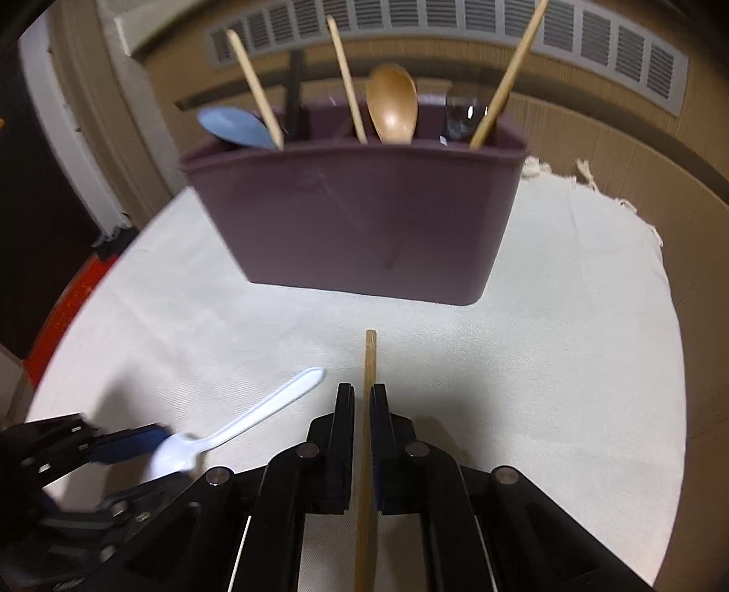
Input: Estimate depth: the wooden chopstick located at (369, 373). In cm, please. A rough figure will do.
Output: Its depth is about 16 cm.
Input: Estimate depth: the blue spoon located at (232, 127). In cm, please. A rough figure will do.
Output: Its depth is about 16 cm.
Input: Estimate depth: the holder located at (362, 220). In cm, please. A rough figure will do.
Output: Its depth is about 14 cm.
Input: Estimate depth: the point at (222, 345). In cm, please. A rough figure will do.
Output: Its depth is about 18 cm.
Input: Estimate depth: the wooden spoon located at (392, 103). In cm, please. A rough figure will do.
Output: Its depth is about 15 cm.
Input: Estimate depth: the point at (321, 538). In cm, please. A rough figure will do.
Output: Its depth is about 11 cm.
Input: The point at (225, 263): how much farther than the point at (394, 333)? In cm, please. A rough figure will do.
Output: It's 6 cm deeper.
